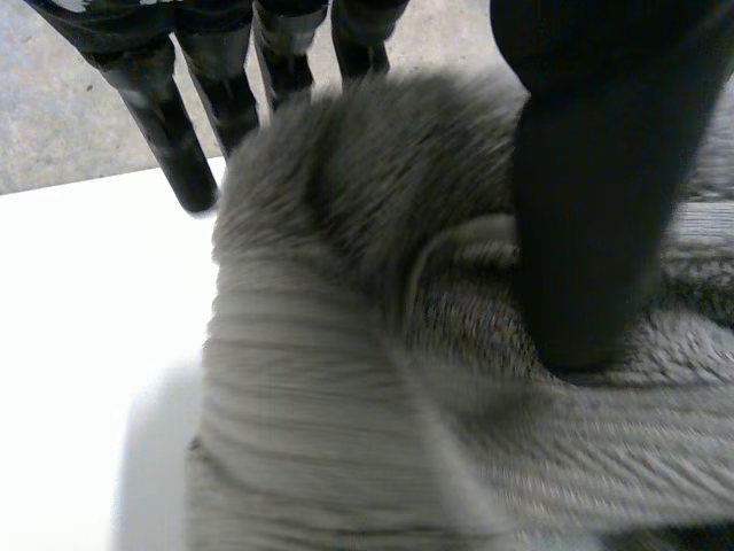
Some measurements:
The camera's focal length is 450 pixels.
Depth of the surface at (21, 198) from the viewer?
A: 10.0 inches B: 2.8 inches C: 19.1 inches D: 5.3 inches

C

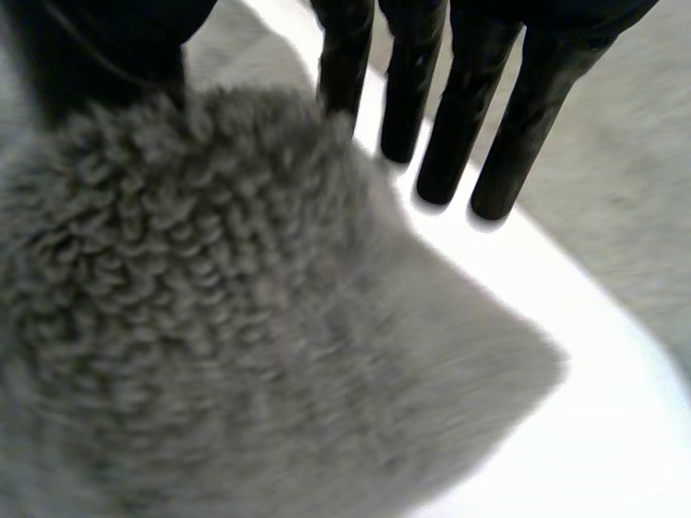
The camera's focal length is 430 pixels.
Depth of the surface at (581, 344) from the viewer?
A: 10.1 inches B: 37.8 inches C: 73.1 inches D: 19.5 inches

D

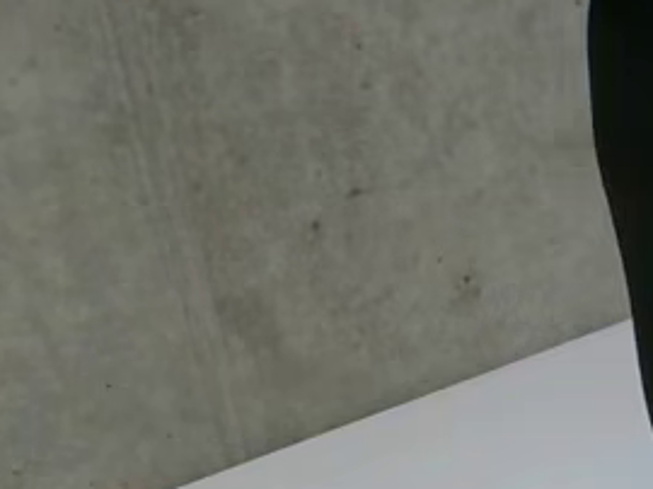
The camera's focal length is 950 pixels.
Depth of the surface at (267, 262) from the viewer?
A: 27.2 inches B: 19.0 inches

A

